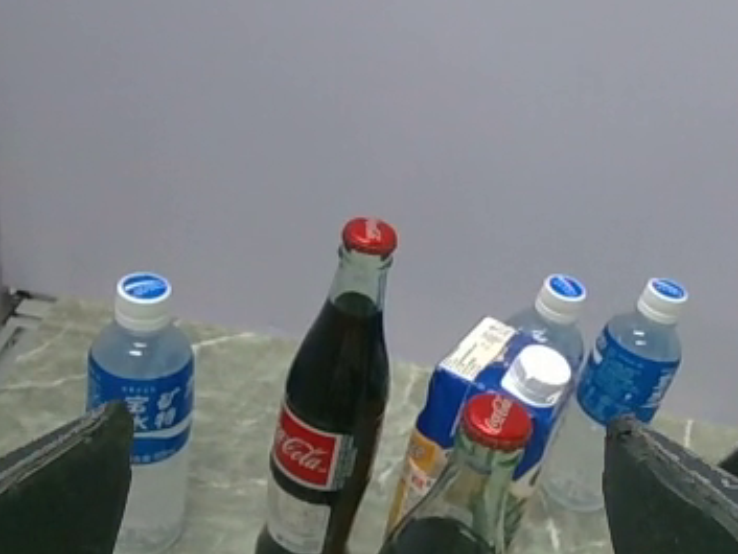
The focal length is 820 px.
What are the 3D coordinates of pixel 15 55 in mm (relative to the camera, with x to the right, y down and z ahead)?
(-284, -178, 680)

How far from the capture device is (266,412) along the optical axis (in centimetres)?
70.0

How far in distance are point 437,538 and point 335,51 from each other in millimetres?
430

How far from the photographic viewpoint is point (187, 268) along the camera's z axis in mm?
768

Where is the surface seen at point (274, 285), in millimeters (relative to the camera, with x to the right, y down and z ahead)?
(-87, 9, 768)

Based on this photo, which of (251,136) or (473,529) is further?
(251,136)

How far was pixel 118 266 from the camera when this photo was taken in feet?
2.540

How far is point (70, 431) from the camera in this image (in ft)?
0.425

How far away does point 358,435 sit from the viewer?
45.8 cm

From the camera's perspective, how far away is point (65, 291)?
0.794 m

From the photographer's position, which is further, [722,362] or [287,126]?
[722,362]

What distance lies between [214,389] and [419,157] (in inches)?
10.43

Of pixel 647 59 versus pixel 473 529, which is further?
pixel 647 59

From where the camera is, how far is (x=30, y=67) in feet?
2.244

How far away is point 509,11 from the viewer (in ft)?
2.047

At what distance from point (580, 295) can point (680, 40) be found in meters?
0.222

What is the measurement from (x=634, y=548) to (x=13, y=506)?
0.300 ft
